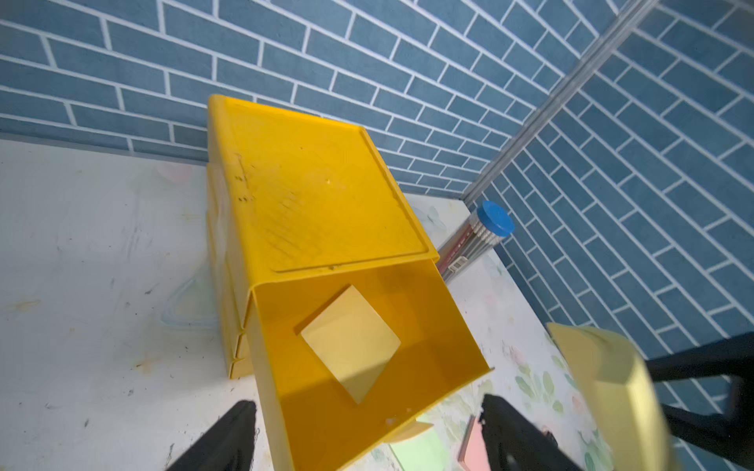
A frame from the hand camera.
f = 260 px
Query: If I wanted my jaws lined up with the blue cap located at (493, 216), how far would I slide sideways?
Result: 207 millimeters right
Query: How far ahead along the tool axis is the blue cap located at (493, 216) from the TCP?
Result: about 350 millimeters
